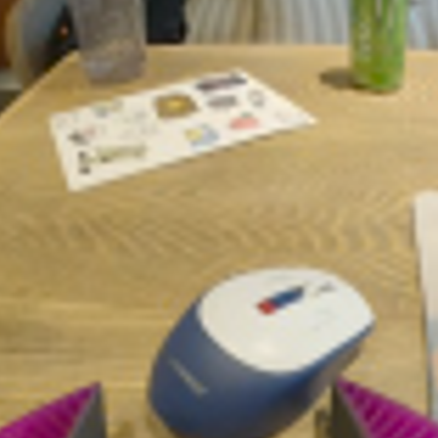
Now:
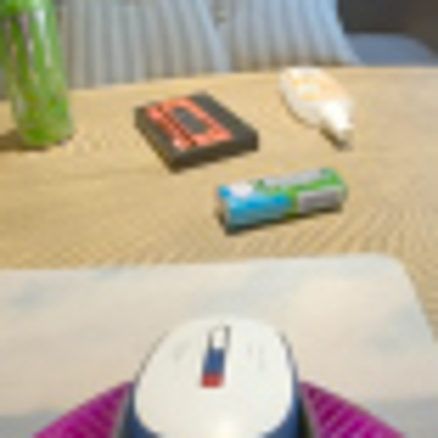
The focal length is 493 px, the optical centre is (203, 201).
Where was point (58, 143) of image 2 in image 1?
[395, 90]
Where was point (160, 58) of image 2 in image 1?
hidden
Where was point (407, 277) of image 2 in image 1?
out of view
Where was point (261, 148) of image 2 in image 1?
out of view
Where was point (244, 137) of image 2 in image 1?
out of view
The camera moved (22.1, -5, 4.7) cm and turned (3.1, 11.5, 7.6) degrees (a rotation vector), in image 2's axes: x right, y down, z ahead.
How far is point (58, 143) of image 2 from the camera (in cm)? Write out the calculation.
Same point in image 1: (395, 90)
Lens distortion: too large to triangulate
Depth ≈ 45.8 cm
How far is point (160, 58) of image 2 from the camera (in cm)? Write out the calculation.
Same point in image 1: hidden, so can't triangulate
Depth ≈ 117.0 cm
